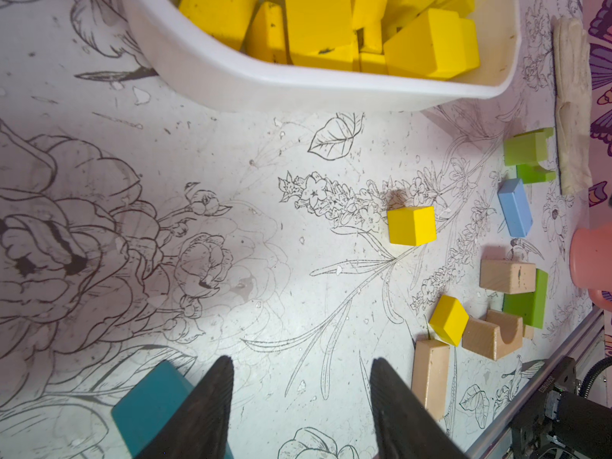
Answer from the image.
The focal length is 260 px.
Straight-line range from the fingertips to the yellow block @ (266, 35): 14 cm.
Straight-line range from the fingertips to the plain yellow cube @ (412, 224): 13 cm.
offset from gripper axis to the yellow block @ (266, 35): Left: 2 cm, up: 11 cm.
